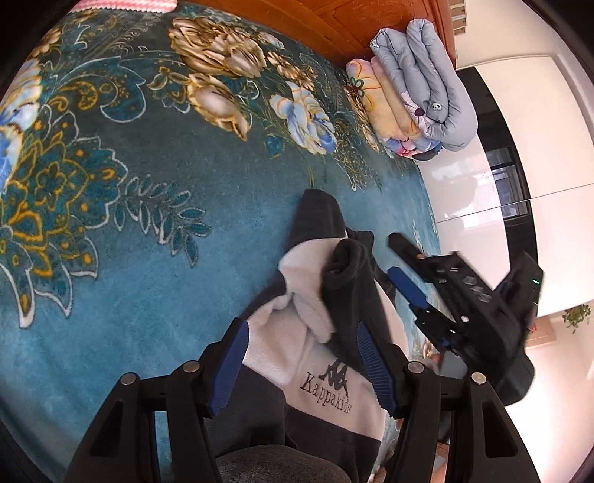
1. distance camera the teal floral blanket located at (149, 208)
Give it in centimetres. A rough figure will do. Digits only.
17
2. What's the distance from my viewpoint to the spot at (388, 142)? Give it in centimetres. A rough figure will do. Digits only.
74
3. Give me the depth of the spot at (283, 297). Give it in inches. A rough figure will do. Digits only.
9
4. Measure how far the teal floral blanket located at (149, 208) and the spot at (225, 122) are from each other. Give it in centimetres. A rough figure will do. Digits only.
16
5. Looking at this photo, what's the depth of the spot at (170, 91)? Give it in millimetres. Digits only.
186
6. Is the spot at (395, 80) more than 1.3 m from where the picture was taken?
No
